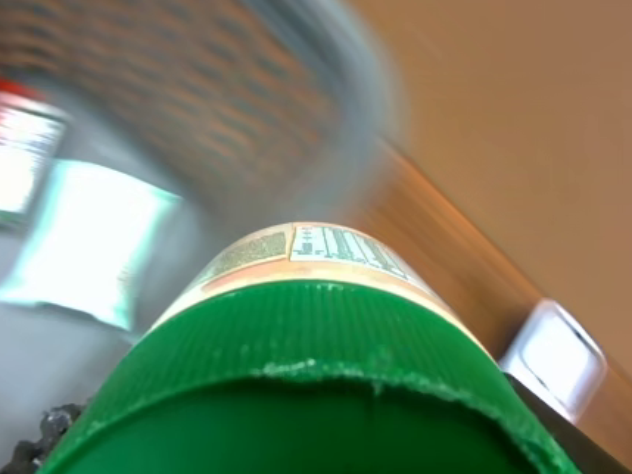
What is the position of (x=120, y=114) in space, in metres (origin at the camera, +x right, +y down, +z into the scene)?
(-0.166, -0.105, 0.405)

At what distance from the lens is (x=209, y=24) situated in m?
0.296

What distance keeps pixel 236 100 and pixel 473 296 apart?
0.443m

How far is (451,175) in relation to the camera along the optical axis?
2.103 feet

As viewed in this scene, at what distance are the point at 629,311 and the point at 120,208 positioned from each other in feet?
2.141

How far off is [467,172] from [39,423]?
0.533 meters

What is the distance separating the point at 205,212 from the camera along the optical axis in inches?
16.83

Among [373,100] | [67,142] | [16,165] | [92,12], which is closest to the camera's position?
[373,100]

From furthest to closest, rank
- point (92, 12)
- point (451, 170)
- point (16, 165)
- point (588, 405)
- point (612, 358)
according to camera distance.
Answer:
point (612, 358) > point (588, 405) > point (451, 170) > point (16, 165) > point (92, 12)

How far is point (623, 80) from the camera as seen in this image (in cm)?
44.0

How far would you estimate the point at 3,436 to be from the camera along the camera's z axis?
33.8 cm

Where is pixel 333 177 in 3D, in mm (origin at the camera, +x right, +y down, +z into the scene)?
(10, -33, 266)

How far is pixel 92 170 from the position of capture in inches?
16.27

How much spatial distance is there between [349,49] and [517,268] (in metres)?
0.532

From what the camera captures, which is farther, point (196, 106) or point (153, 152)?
point (153, 152)

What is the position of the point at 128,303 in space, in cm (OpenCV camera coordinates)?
(-15.5, 5.6, 39.7)

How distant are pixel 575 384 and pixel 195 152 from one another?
51.6 cm

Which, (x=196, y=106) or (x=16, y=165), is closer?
(x=196, y=106)

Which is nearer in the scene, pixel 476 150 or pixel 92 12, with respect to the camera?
pixel 92 12

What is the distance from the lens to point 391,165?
64.0cm

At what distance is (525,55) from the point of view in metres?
0.474

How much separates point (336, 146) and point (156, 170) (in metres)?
0.217

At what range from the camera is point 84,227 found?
15.69 inches
